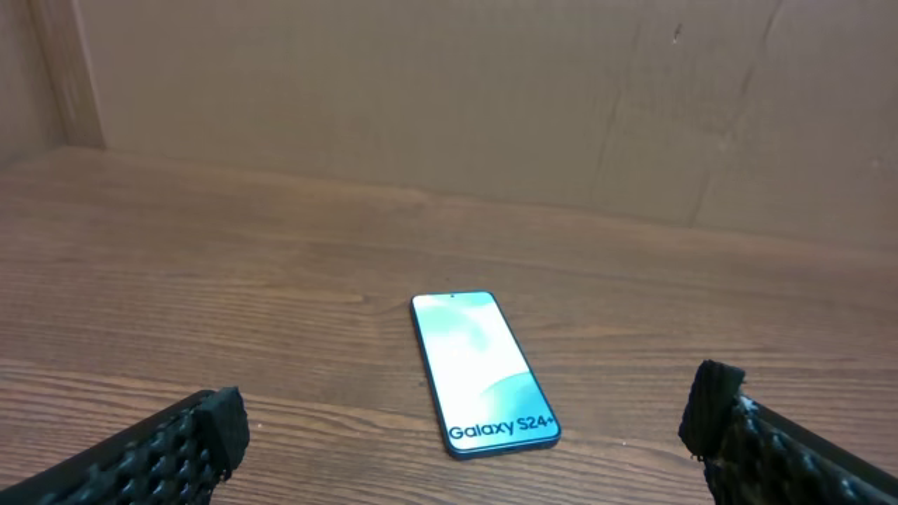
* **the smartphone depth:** 0.292 metres.
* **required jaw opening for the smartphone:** 0.074 metres.
